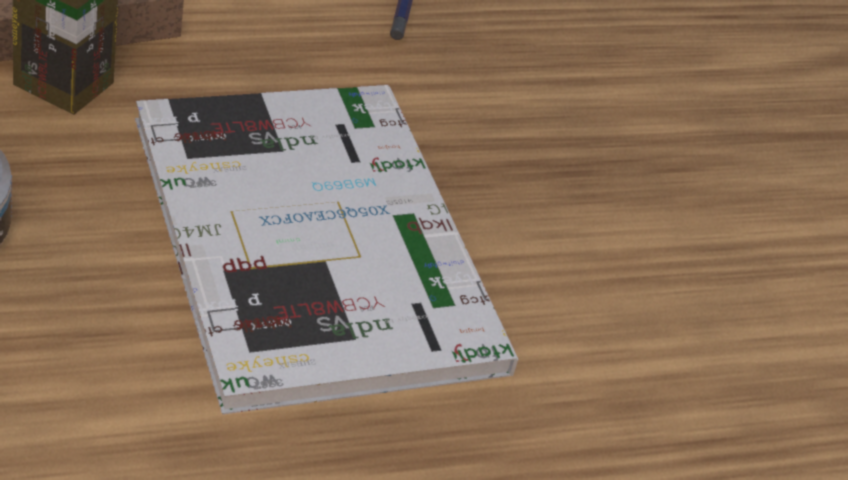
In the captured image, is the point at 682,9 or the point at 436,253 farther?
the point at 682,9

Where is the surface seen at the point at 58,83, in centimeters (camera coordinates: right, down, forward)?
(-19.5, -8.3, 84.4)

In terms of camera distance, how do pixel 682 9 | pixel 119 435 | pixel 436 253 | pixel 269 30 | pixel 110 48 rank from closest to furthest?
1. pixel 119 435
2. pixel 436 253
3. pixel 110 48
4. pixel 269 30
5. pixel 682 9

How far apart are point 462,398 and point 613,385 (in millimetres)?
78

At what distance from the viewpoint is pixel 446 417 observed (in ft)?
2.44

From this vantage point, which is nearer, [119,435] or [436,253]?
[119,435]

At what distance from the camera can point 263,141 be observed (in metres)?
0.84

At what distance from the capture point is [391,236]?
0.81 metres

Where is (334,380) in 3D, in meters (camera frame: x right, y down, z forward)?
(-0.041, 0.065, 0.731)

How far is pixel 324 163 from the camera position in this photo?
33.10 inches

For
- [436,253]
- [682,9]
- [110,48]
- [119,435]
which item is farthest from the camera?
[682,9]

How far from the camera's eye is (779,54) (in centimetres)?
101.7

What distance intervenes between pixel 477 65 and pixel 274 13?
0.13 metres

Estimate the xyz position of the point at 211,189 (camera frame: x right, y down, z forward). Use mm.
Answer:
(-109, -26, 811)

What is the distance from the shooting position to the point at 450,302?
0.78m

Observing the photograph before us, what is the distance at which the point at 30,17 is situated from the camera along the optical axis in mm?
826

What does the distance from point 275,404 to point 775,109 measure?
40.4 cm

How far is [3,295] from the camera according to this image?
2.463ft

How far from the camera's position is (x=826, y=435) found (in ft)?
2.55

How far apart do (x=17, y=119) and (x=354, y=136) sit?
180 mm

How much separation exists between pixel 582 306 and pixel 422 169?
11.5 cm

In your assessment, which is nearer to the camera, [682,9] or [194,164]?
[194,164]

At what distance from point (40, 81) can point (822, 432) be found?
0.45m
